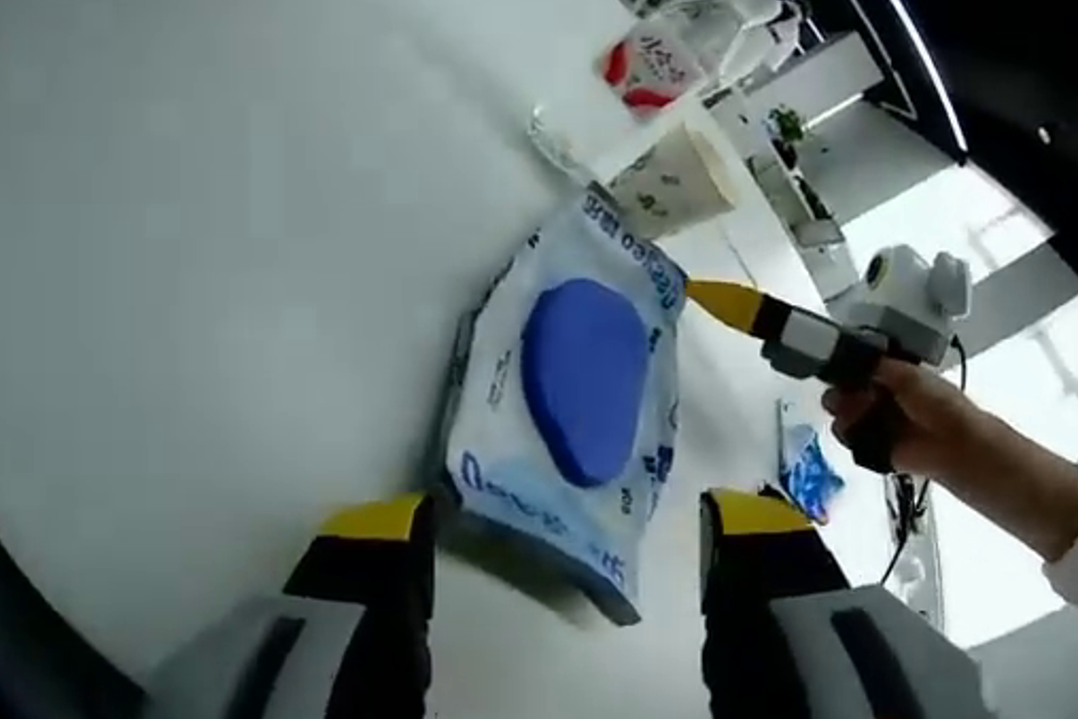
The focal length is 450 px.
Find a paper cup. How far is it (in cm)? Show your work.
Location: (677, 187)
Edges: (653, 147), (690, 226)
Size in pixels = √((690 − 653)² + (226 − 147)²) = 87 px
Physical size ≈ 5.4 cm
Depth = focal length × physical size / size in pixels = 450 × 5.4 / 87 = 27.9 cm
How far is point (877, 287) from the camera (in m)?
0.238
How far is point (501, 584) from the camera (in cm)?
13.1
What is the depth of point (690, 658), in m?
0.174
